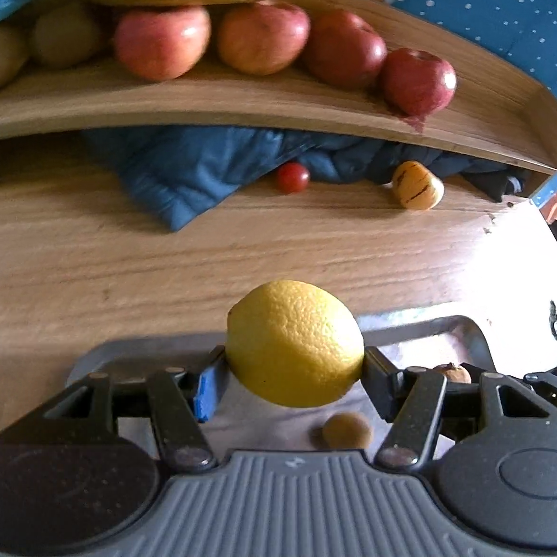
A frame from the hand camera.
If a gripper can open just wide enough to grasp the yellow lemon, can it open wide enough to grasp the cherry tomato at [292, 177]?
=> yes
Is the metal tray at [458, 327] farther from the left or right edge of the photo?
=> left
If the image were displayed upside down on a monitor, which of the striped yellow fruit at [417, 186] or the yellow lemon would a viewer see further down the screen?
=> the striped yellow fruit
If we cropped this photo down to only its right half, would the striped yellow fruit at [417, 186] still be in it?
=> yes
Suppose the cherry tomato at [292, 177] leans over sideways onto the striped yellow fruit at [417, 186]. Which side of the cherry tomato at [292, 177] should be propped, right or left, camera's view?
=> right
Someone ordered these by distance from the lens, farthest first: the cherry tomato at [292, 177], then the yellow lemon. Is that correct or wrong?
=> correct
